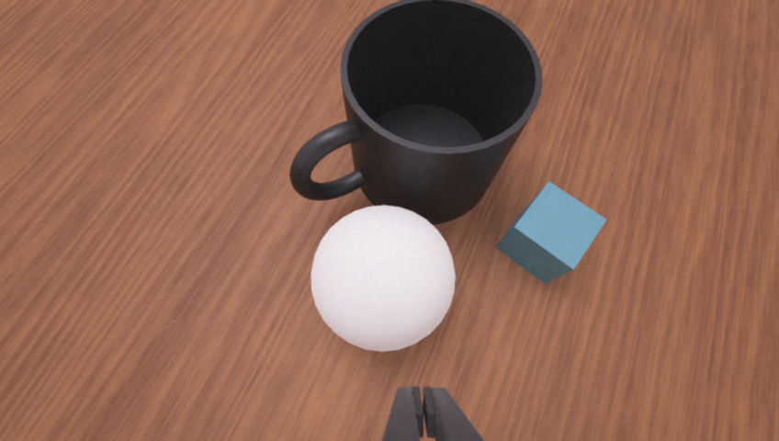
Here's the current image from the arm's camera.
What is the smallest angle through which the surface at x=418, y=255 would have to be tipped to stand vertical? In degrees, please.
67
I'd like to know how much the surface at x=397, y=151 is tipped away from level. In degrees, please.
90
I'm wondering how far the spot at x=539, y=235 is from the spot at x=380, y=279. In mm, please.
90
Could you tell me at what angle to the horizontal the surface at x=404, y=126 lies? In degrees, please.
0
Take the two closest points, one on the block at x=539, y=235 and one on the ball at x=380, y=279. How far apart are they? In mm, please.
37
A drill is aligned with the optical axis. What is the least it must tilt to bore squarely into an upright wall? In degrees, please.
68
